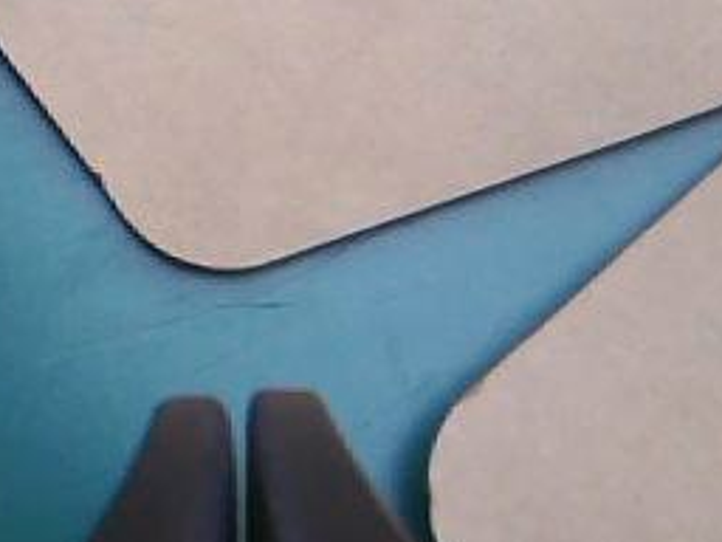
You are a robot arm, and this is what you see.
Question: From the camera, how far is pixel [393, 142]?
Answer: 21.6 centimetres

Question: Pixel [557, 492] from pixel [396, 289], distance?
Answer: 3.7 centimetres

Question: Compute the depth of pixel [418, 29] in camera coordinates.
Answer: 22.0 centimetres

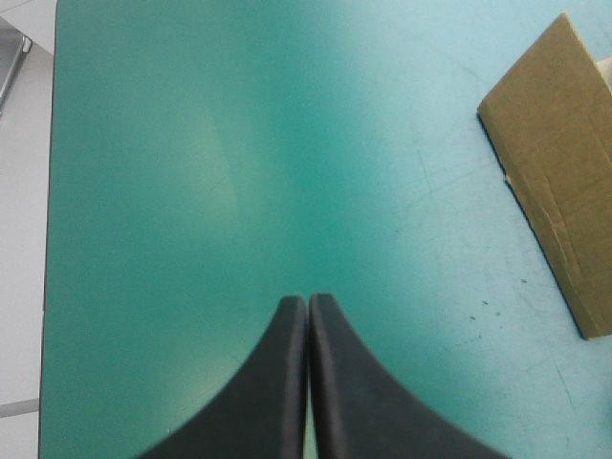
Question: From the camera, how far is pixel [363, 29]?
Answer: 41.2 centimetres

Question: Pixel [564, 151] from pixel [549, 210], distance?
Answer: 4.3 centimetres

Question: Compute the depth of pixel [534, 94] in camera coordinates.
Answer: 30.0 centimetres

